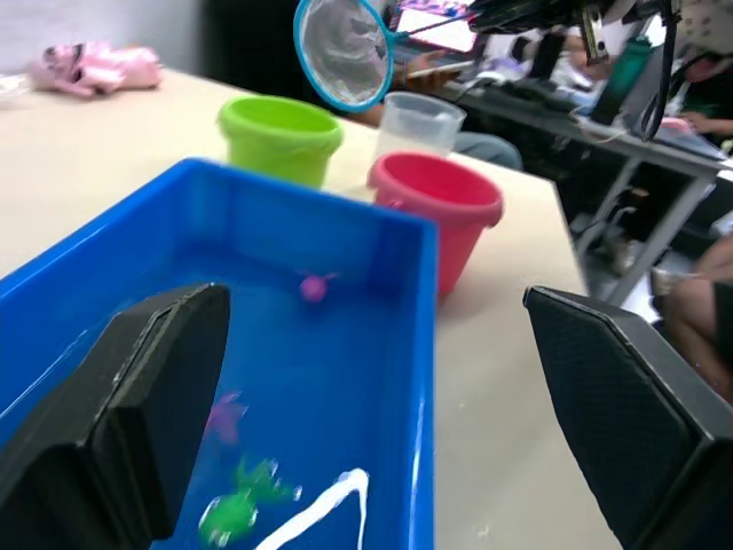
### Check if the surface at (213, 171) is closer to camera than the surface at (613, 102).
yes

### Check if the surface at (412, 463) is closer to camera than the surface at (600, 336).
no

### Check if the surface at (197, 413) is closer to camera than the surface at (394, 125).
yes

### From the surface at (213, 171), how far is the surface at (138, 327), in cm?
27.8cm

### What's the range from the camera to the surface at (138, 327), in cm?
6.9cm

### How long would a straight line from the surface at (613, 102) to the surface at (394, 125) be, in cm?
78.3cm

